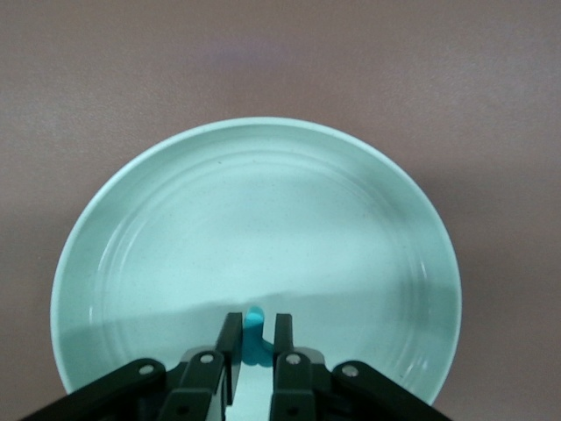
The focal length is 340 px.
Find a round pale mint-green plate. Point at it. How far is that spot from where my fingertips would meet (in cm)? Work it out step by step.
Where the fingertips would meet: at (260, 335), depth ≈ 16.4 cm
Round pale mint-green plate: at (281, 215), depth ≈ 17.9 cm
Forward = object depth - fingertip depth = 17.9 - 16.4 = 1.5 cm
Right of the fingertips ≈ 1.0 cm
Down from the fingertips ≈ -5.8 cm
Total distance = √(forward² + right² + down²) = √(1.5² + 1.0² + (-5.8)²) = 6.1 cm
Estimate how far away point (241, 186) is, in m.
0.174
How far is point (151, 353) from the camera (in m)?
0.183
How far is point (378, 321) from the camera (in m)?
0.191
